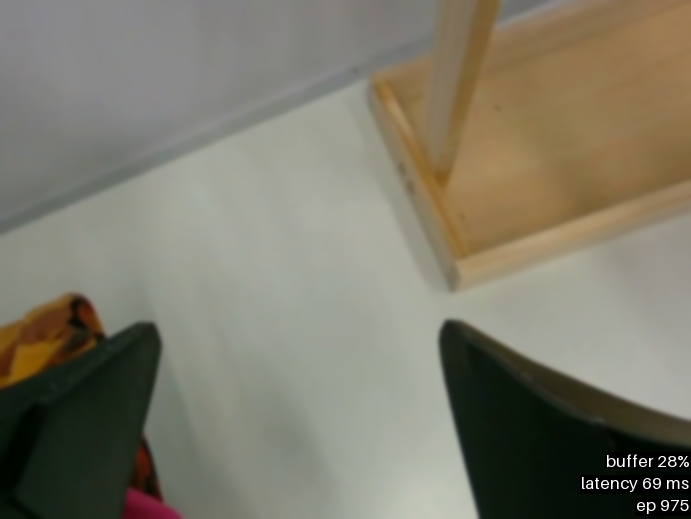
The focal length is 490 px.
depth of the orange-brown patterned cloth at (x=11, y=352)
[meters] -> 0.299 m
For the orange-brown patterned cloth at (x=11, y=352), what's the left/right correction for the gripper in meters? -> 0.175 m left
